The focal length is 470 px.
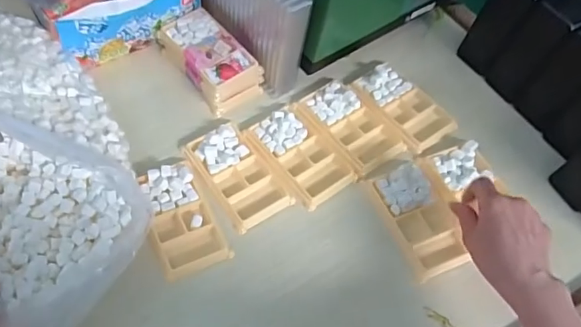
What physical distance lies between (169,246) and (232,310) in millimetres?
99

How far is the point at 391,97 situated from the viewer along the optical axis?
0.664m

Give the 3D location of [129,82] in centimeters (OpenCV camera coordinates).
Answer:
(-21.5, -10.6, 61.6)

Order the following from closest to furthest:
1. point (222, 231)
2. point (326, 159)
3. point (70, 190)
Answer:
point (70, 190) → point (222, 231) → point (326, 159)

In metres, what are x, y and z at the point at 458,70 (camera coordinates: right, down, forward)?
(0.234, -0.128, 0.724)

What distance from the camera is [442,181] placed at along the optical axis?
1.951 feet

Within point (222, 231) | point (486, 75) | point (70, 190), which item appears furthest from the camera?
point (486, 75)

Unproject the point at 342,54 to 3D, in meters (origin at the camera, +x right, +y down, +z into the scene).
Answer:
(0.063, -0.139, 0.642)

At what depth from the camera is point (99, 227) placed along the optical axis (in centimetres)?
45.4

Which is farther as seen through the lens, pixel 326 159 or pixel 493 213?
pixel 326 159

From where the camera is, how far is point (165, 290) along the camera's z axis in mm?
478

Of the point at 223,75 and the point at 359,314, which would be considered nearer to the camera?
the point at 359,314

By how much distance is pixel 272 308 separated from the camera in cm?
49.1

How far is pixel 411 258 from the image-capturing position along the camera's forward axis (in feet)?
1.765

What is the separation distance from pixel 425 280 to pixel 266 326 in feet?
0.606

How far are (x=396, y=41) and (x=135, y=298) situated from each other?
0.522 meters

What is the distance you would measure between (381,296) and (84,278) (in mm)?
310

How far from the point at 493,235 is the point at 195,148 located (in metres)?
0.336

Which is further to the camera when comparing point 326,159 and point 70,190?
point 326,159

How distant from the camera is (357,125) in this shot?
0.626 meters

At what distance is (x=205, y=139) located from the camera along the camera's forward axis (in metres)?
0.578

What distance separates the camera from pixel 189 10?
64.8cm

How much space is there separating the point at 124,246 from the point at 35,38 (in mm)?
293
